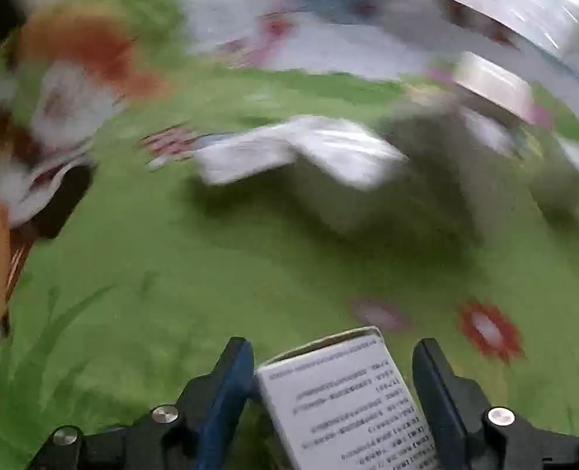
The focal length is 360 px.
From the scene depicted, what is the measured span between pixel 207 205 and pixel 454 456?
5.88 inches

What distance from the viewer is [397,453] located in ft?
0.273

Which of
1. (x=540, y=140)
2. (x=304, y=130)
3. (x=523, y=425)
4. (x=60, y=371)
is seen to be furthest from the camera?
(x=540, y=140)

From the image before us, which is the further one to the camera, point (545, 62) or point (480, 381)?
point (545, 62)

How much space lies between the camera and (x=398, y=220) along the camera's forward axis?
0.184 metres

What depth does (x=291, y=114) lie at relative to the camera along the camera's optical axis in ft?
0.761

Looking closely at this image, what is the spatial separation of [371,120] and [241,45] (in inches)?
5.51

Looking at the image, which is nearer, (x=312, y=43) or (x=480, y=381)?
(x=480, y=381)

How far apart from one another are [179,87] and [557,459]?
28.1cm

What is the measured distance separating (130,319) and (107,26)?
0.212m

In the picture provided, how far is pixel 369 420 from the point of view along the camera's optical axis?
0.089m

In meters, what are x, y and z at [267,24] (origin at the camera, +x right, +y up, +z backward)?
(-0.026, 0.202, -0.307)

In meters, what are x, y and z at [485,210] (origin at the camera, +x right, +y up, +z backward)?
(0.087, 0.012, -0.145)

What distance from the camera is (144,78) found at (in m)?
0.236

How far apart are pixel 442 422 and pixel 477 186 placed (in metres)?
0.103

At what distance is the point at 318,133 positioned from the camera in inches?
6.86

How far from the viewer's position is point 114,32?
0.706ft

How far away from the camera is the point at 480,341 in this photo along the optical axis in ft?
0.479

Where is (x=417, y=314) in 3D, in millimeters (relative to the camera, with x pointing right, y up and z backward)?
(57, -36, -151)

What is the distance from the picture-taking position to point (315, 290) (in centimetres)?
15.4

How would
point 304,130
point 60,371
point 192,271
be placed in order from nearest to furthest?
point 60,371 < point 192,271 < point 304,130

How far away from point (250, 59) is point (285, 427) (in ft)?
0.904

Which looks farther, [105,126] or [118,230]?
[105,126]
